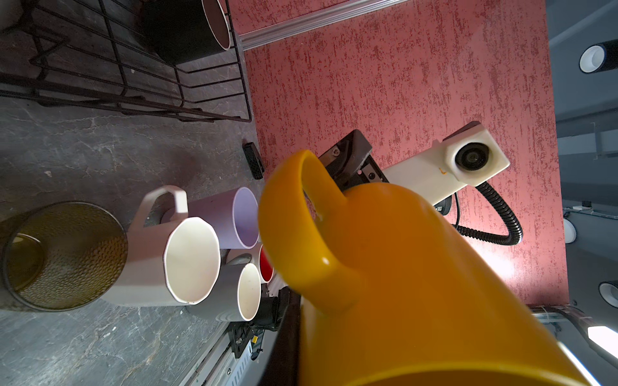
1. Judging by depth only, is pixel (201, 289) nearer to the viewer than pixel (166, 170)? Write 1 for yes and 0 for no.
1
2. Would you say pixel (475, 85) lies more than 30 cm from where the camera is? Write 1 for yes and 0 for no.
1
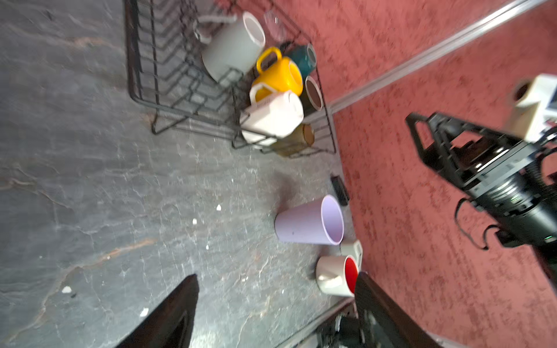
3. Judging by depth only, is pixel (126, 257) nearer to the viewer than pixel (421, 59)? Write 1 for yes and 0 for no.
1
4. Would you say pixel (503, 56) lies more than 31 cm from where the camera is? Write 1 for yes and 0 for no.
1
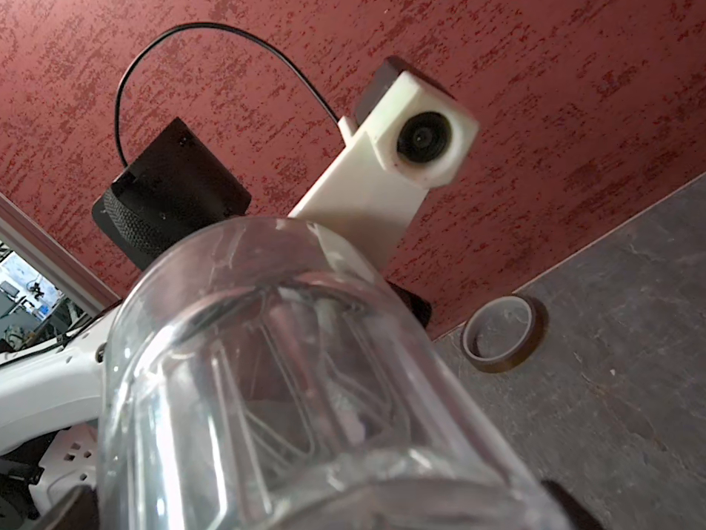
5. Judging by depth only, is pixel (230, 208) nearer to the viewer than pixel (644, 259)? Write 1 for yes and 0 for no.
1
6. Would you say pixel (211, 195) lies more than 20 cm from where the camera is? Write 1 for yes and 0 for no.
1
